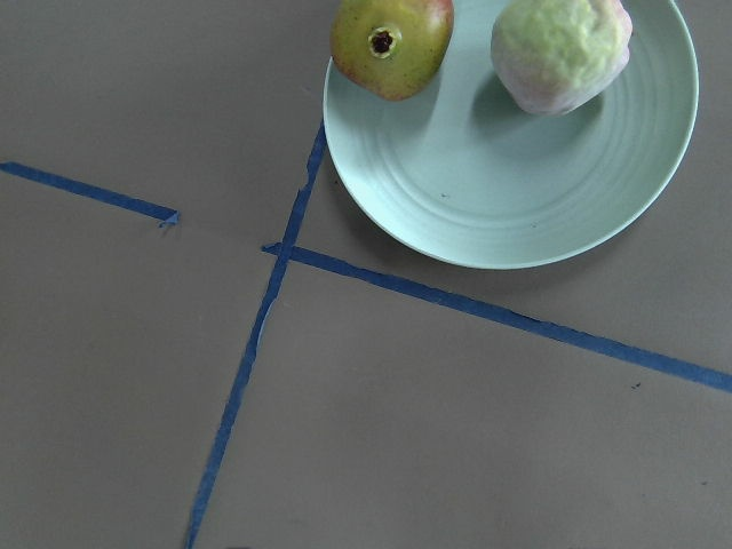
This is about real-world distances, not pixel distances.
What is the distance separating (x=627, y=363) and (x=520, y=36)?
0.203 metres

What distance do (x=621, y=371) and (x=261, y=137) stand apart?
0.292m

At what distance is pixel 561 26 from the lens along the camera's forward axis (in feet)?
0.893

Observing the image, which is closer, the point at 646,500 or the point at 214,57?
the point at 646,500

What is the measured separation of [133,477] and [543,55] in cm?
38.4

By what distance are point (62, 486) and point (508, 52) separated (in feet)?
1.397

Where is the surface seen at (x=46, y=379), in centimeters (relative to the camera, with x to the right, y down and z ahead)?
(-24.6, 8.2, 40.5)

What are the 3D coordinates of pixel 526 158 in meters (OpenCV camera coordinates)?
(0.103, -0.074, 0.342)

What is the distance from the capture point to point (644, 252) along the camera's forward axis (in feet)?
1.080

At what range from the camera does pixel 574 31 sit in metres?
0.271

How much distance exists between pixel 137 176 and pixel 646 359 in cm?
38.1

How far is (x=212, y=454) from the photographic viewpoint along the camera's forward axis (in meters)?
0.371

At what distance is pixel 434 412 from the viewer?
34.5 centimetres

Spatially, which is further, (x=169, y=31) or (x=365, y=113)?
(x=169, y=31)

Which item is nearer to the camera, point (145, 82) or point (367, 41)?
point (367, 41)

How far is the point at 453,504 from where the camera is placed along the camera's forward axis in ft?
1.101

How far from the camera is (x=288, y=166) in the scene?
1.262ft

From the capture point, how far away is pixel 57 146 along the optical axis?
1.406ft

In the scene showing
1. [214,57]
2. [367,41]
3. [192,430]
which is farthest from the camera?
[214,57]

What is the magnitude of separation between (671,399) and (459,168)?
19.3cm

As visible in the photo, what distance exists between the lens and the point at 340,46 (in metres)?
0.311

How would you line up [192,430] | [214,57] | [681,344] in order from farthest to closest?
[214,57]
[192,430]
[681,344]

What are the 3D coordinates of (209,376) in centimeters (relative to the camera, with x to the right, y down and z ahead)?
(-11.3, 7.4, 37.8)
